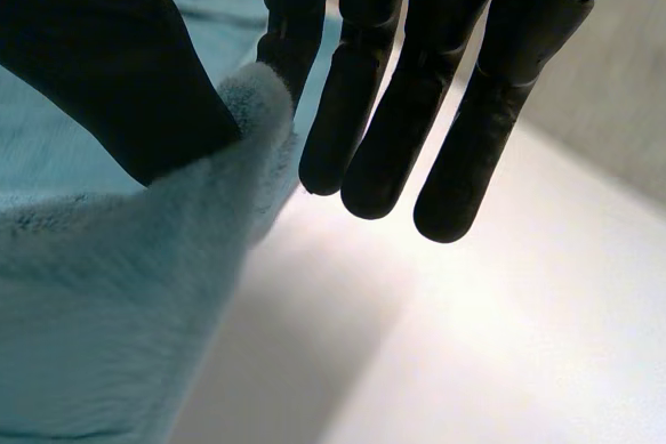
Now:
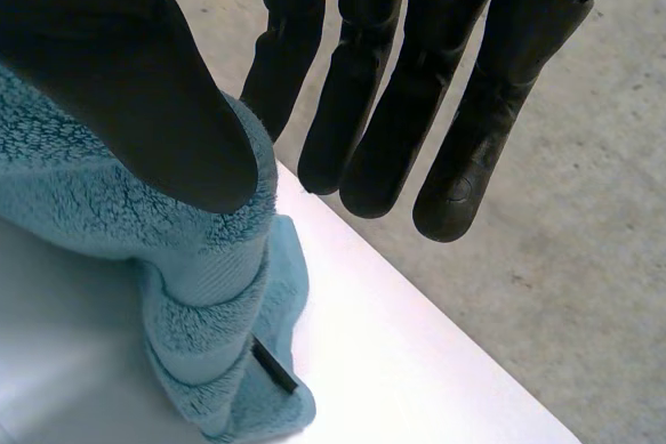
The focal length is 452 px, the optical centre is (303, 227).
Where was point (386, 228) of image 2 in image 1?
[543, 86]
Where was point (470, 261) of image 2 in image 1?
[641, 100]
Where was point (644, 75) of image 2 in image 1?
out of view
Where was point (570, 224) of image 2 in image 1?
out of view
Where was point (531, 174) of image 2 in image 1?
out of view
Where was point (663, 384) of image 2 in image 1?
out of view
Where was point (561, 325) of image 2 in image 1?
out of view
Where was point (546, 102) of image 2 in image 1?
out of view
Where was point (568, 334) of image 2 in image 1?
out of view
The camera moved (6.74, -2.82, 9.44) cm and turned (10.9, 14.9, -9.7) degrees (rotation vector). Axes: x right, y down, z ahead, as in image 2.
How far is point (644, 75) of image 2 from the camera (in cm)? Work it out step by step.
Match in image 1: out of view, so can't triangulate
Depth ≈ 52.2 cm
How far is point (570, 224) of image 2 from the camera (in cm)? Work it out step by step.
Match in image 1: out of view, so can't triangulate
Depth ≈ 57.6 cm
